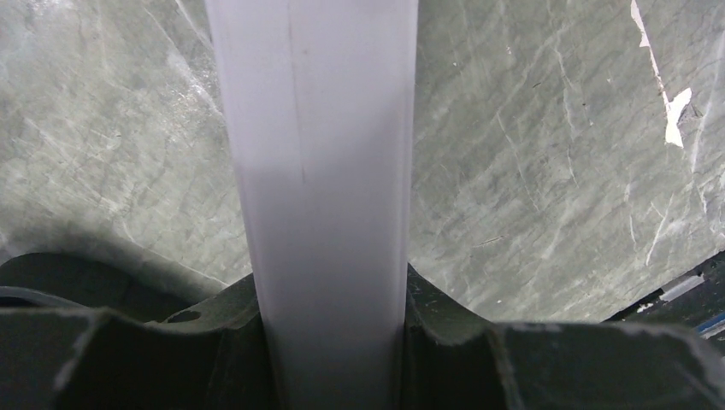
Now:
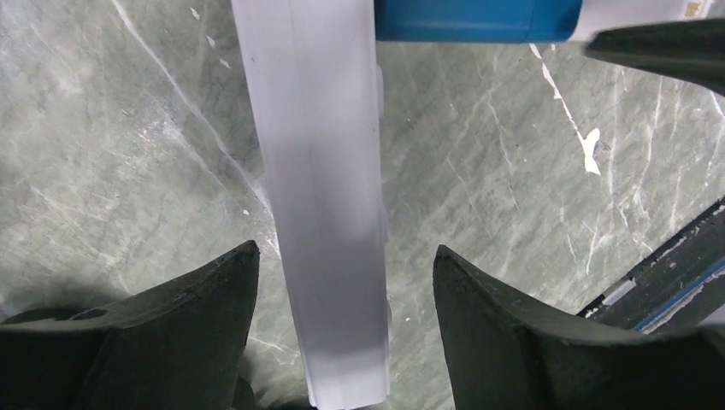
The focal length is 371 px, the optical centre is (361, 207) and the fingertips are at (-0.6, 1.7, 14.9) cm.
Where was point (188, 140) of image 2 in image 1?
[195, 73]
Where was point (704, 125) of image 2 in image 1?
out of view
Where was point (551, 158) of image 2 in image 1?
[623, 123]
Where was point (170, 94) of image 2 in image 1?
[174, 15]
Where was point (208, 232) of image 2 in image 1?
[217, 183]
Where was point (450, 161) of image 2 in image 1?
[501, 118]
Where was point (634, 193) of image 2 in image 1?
[722, 173]
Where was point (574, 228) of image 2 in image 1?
[640, 210]
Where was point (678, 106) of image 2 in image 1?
out of view
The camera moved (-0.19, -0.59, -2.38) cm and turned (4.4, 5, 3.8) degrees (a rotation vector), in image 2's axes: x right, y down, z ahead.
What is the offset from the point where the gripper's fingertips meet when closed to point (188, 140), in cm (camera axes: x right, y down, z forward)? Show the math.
Same point in image 1: (195, 73)
Lens distortion: small
With the camera's turn undone = (195, 73) rotated by (-4.4, -5, -3.8) degrees = (151, 112)
Disparity in x = 151 − 188 = -37 px
Pixels from centre = 151 − 361 = -210 px
Depth = (focal length × move right − pixels from centre × move ahead) ÷ disparity = (371 × (-0.19) − (-210) × (-2.38)) ÷ (-37) = (-70.49 − 499.8) ÷ (-37) = -570.29 ÷ (-37) = 15.4 cm
Right of the camera = (x − centre x) × depth ÷ focal length = (188 − 361) × 15.4 ÷ 371 = -7.2 cm
Down from the camera = (y − centre y) × depth ÷ focal length = (140 − 207) × 15.4 ÷ 371 = -2.8 cm
From the fingertips = (right, down, depth) − fingertips = (-7.2, -2.8, 15.4) − (-0.6, 1.7, 14.9) = (-6.6, -4.5, 0.5) cm
Would the fingertips close on that exact spot? no
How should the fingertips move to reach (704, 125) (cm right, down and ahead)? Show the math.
Same point in image 1: out of view, so can't triangulate
Depth ≈ 23.2 cm
Right of the camera ≈ 21.8 cm
Down from the camera ≈ -5.2 cm
From the fingertips = (right, down, depth) − fingertips = (21.8, -5.2, 23.2) − (-0.6, 1.7, 14.9) = (22.4, -6.9, 8.3) cm
Would the fingertips close on that exact spot? no
